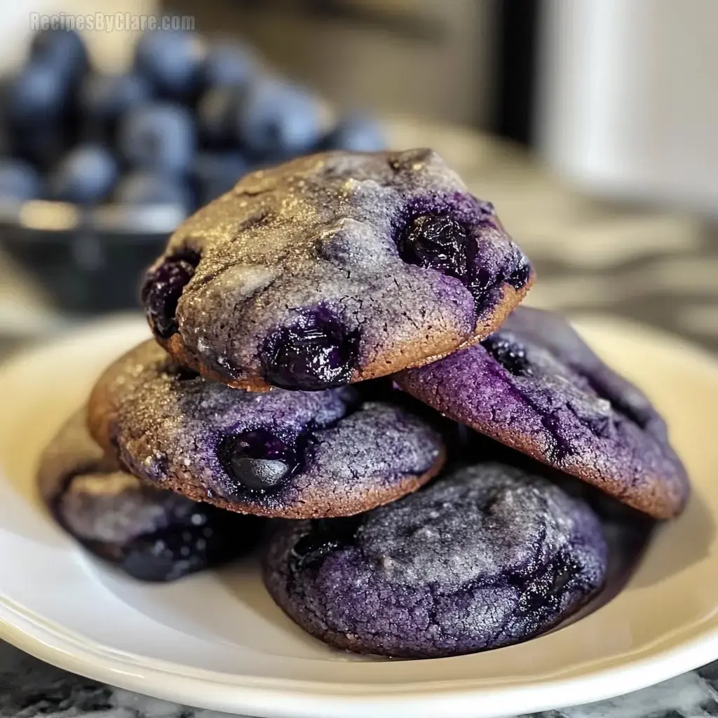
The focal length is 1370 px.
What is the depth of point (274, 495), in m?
0.242
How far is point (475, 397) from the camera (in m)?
0.243
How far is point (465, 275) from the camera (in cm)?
24.5
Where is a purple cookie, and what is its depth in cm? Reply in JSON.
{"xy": [334, 273], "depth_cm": 23.5}
